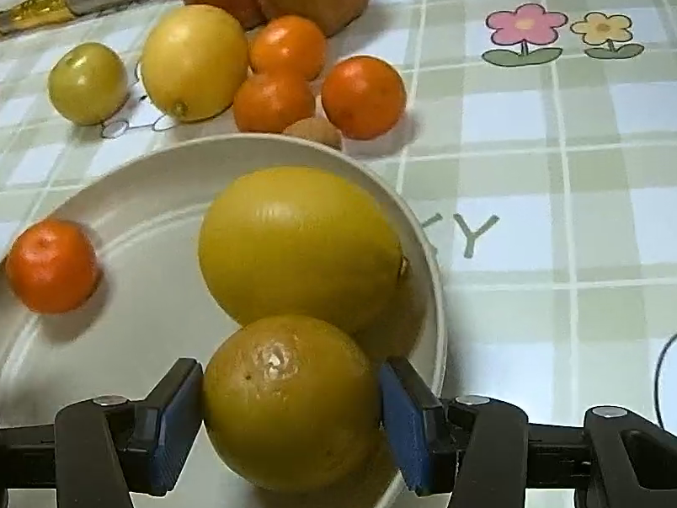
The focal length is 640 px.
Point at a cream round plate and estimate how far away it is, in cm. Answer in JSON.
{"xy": [151, 182], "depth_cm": 27.3}
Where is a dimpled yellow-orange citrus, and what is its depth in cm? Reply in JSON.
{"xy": [290, 401], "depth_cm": 12.5}
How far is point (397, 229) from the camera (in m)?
0.201
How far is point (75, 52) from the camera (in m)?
0.339
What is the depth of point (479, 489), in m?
0.071
